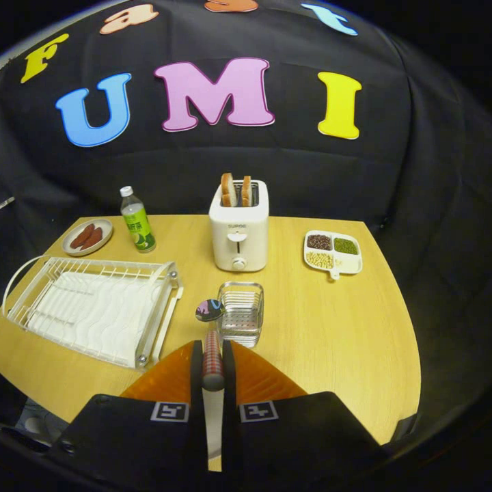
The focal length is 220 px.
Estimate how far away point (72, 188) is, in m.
0.752
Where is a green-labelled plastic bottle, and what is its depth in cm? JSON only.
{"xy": [132, 206], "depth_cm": 50.5}
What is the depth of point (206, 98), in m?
0.510
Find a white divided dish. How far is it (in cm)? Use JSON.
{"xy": [345, 262], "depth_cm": 46.9}
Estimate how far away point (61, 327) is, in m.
0.396
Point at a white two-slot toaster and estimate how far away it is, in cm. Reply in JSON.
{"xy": [239, 223], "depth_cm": 41.7}
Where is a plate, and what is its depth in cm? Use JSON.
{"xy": [102, 223], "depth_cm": 71.0}
